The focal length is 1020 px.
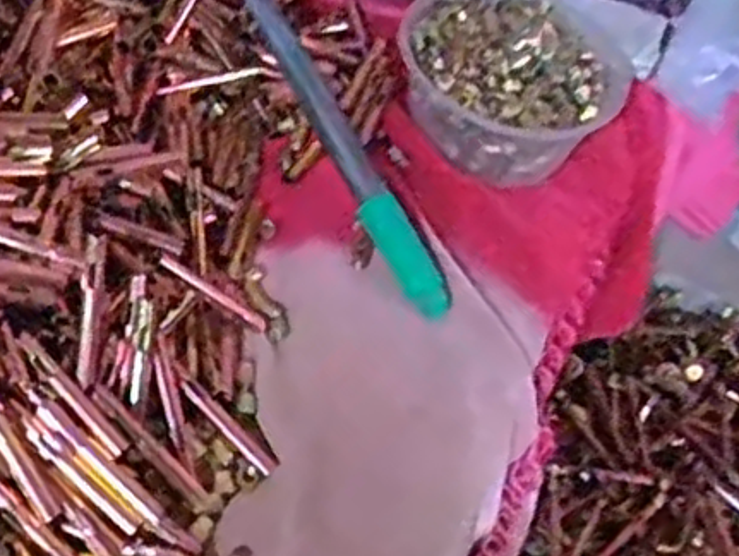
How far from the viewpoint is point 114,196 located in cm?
60.5

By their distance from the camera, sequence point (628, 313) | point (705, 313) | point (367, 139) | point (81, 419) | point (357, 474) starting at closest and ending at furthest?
point (81, 419) → point (357, 474) → point (367, 139) → point (628, 313) → point (705, 313)

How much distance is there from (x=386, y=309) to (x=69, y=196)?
216mm

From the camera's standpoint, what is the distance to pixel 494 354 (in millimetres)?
654

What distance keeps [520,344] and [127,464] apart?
264mm

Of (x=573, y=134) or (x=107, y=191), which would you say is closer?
(x=107, y=191)

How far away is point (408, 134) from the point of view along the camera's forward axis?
0.757 metres

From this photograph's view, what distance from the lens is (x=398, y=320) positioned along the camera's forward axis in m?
0.662

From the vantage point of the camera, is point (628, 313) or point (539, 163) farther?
point (628, 313)

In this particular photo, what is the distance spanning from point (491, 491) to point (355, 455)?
0.278ft

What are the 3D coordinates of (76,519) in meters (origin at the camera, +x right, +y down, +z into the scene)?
(-0.146, 0.121, 0.500)

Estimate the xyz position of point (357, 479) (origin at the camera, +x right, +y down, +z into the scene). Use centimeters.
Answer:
(-0.8, 11.7, 59.6)

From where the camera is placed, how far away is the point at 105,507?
1.662 ft

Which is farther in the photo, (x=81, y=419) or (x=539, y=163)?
(x=539, y=163)

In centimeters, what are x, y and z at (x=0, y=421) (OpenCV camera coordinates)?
(-18.1, 7.1, 48.6)

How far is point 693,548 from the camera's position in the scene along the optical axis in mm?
975

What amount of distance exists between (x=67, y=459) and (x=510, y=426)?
27.3 centimetres

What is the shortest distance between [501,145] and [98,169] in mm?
274

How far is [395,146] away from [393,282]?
143 mm

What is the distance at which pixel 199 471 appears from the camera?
0.557 meters

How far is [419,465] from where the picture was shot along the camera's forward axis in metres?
0.614

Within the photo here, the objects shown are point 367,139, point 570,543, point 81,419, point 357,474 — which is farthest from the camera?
point 570,543

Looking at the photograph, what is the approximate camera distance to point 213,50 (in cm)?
74.9
